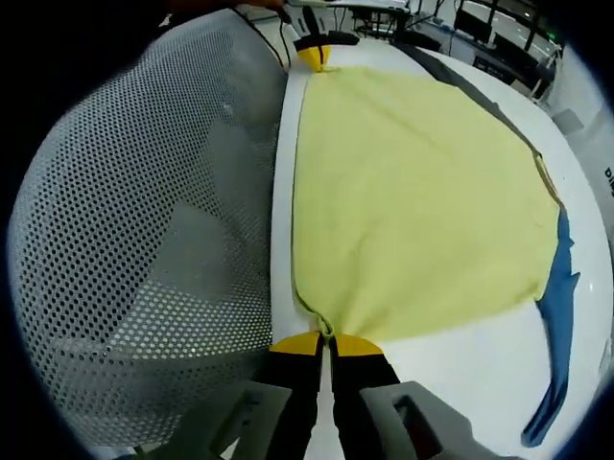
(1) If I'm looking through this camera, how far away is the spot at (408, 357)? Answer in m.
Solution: About 0.115 m from the camera.
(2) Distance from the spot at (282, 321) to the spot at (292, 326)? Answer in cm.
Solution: About 0.7 cm apart.
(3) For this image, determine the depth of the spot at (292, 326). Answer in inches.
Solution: Somewhere near 5.0 in.
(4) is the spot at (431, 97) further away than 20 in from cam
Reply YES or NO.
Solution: NO.
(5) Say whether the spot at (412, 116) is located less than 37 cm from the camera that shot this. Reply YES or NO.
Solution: YES.
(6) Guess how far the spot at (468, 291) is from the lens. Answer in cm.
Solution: Maybe 12.4 cm.
